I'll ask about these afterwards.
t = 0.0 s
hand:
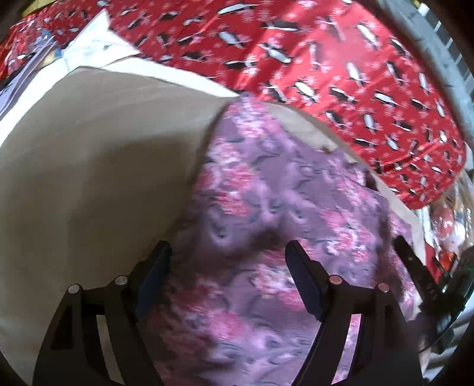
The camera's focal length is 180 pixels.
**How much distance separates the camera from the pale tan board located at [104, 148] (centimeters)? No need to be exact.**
13 cm

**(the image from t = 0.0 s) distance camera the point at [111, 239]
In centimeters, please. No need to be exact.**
11 cm

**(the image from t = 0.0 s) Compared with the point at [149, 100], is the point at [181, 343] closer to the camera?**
Yes

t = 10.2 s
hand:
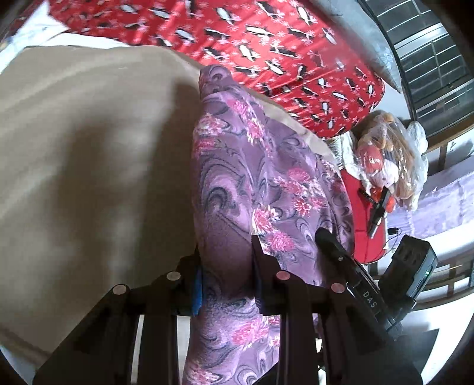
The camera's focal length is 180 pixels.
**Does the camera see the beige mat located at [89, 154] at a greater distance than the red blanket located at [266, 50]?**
No

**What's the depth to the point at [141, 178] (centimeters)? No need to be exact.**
21 cm

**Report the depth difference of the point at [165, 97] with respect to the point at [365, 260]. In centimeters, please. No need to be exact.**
-38 cm

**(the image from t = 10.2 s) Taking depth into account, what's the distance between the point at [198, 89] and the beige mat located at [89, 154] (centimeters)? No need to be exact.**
22 cm

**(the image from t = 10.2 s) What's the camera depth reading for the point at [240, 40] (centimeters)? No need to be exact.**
30 cm

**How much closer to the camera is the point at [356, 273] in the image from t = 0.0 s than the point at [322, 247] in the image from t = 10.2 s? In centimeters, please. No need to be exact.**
4 cm

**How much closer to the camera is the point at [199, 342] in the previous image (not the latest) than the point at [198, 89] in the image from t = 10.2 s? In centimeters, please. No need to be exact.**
21 cm

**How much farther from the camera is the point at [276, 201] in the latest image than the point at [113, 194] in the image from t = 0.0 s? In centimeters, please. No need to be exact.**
5 cm

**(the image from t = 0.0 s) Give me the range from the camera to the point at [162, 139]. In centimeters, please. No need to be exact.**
15 cm

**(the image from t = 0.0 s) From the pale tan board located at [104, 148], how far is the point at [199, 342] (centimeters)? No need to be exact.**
16 cm

